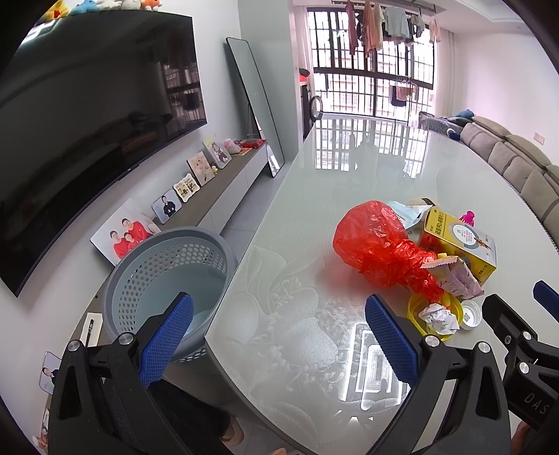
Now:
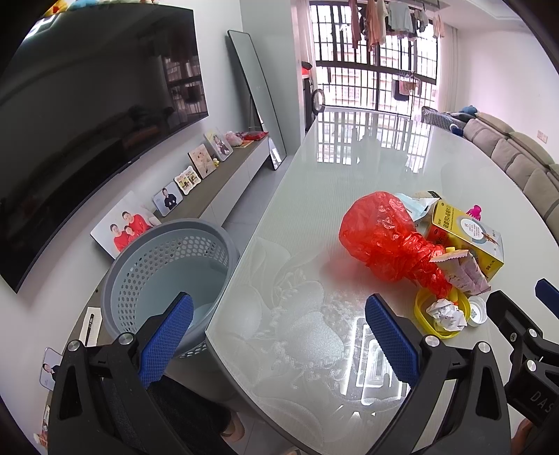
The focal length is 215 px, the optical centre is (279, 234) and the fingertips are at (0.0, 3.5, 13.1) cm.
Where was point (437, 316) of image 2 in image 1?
[430, 320]
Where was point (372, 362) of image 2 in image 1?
[372, 367]
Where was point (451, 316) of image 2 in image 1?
[442, 320]
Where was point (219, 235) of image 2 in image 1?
[217, 242]
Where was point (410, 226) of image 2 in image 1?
[402, 234]
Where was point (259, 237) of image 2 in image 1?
[256, 245]
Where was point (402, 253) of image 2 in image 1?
[394, 260]
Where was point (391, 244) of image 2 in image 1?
[383, 252]
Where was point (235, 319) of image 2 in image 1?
[233, 324]
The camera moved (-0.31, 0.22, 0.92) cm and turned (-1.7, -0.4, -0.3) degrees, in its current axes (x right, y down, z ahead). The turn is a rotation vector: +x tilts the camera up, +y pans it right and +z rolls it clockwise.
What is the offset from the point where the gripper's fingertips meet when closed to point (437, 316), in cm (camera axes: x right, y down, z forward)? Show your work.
Match in image 1: (430, 320)
Lens distortion: too large to triangulate
Depth ≈ 16.2 cm
Right of the camera ≈ 16.0 cm
Down from the camera ≈ 8.3 cm
Offset = (right, down, depth) − fingertips = (16.0, 8.3, 16.2) − (0.0, 3.5, 13.1) = (16.0, 4.8, 3.1) cm
Would closing now pinch that exact spot? no
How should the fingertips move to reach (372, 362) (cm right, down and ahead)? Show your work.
Match in image 1: (372, 367)
Lens distortion: too large to triangulate
Depth ≈ 16.5 cm
Right of the camera ≈ 8.9 cm
Down from the camera ≈ 12.2 cm
Offset = (right, down, depth) − fingertips = (8.9, 12.2, 16.5) − (0.0, 3.5, 13.1) = (8.9, 8.7, 3.4) cm
Would closing now pinch that exact spot? no
